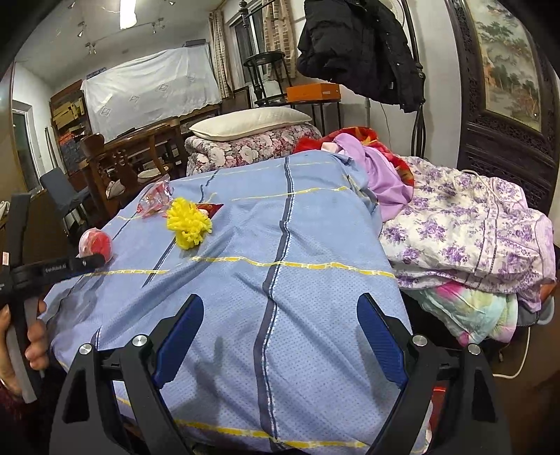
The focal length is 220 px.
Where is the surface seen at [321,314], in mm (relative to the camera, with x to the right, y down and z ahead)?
(28, 52, 141)

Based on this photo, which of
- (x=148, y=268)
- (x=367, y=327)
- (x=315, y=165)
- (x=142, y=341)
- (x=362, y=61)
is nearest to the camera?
(x=142, y=341)

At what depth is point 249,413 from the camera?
0.290 feet

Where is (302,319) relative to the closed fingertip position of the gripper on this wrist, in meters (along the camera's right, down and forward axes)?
(0.013, 0.018, 0.009)

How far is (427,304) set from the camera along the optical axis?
385 mm

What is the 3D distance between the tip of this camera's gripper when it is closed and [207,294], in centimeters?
7.4

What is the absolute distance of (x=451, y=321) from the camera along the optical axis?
336mm

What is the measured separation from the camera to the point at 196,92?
2.469 m

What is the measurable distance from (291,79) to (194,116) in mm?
1769

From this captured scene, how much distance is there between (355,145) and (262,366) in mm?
643

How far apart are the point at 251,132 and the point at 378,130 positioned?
830 mm

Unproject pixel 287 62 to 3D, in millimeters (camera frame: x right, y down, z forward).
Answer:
(55, -1557, 1441)

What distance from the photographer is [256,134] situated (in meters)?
1.080

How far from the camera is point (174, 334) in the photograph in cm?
7.7

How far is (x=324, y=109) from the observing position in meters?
1.477

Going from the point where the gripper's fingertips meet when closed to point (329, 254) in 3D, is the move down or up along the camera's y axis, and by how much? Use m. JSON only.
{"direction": "up", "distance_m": 0.023}

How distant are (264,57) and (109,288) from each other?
76.38 inches

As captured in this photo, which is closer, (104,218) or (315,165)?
(315,165)

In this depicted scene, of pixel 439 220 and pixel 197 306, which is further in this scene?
pixel 439 220

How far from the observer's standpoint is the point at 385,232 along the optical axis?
46.2 centimetres

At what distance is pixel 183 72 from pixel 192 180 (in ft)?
10.295

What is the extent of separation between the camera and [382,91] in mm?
734

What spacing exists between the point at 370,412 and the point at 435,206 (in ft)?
2.238

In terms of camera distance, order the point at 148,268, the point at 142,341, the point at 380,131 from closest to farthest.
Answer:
1. the point at 142,341
2. the point at 148,268
3. the point at 380,131

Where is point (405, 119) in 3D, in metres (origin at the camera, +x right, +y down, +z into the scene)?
(0.756, -0.726, 1.011)

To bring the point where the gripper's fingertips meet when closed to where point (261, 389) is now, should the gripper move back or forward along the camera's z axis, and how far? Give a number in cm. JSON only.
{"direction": "back", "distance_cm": 2.8}

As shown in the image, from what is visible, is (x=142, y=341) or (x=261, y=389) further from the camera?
(x=261, y=389)
